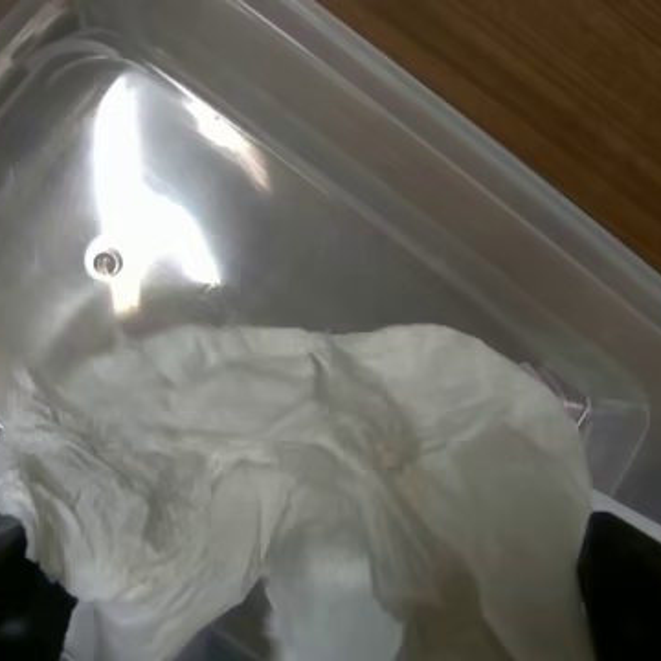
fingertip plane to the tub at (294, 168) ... 19.4 cm
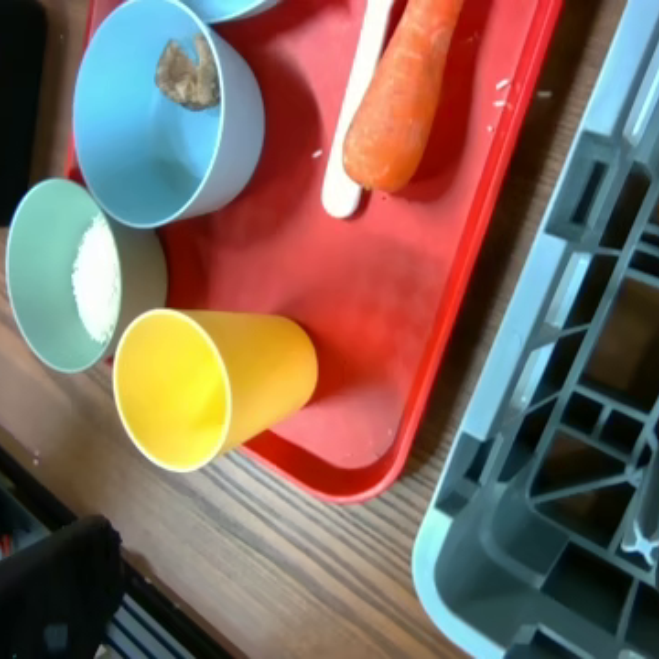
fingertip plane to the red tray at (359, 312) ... 22.0 cm
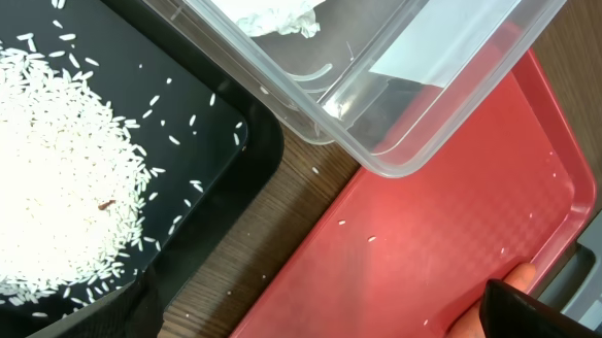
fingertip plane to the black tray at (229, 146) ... 12.3 cm
